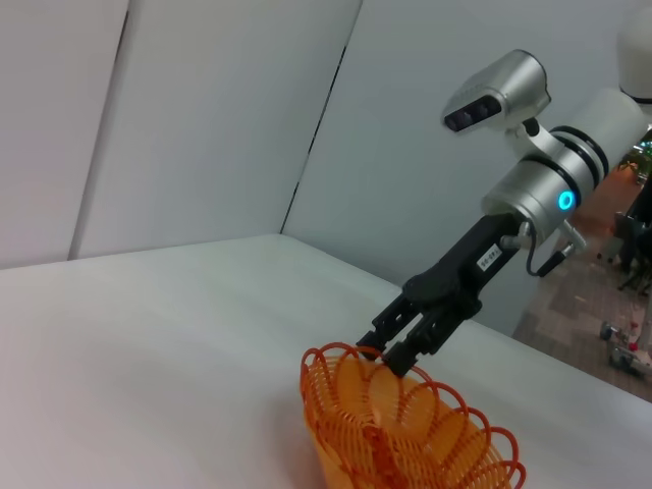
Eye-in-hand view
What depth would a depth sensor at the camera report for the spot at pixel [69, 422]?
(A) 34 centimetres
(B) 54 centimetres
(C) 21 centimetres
(A)
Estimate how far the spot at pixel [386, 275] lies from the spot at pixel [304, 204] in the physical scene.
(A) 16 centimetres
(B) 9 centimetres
(A)
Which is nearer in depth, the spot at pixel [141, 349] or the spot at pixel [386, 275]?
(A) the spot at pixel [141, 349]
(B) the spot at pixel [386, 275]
(A)
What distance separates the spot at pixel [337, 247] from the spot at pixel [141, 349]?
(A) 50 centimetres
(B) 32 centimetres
(A)
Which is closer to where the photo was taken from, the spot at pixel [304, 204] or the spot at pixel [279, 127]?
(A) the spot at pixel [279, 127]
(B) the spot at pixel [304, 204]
(A)
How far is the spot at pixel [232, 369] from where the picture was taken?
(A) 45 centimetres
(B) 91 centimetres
(A)
